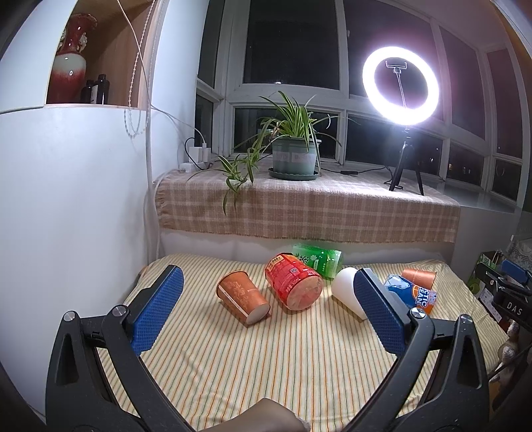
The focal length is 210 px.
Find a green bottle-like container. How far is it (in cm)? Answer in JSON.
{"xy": [318, 261], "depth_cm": 45.0}
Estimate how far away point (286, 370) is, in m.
0.23
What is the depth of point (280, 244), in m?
0.53
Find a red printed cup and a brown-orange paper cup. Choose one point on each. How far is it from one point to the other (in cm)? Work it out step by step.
Red printed cup: at (294, 286), depth ≈ 32.9 cm
Brown-orange paper cup: at (243, 296), depth ≈ 32.2 cm
Gap across the image ≈ 8.9 cm
Depth gap = 32.9 − 32.2 = 0.7 cm
Total distance = √(gap across the image² + depth gap²) = √(8.9² + 0.7²) = 8.9 cm
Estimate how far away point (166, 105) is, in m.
0.51
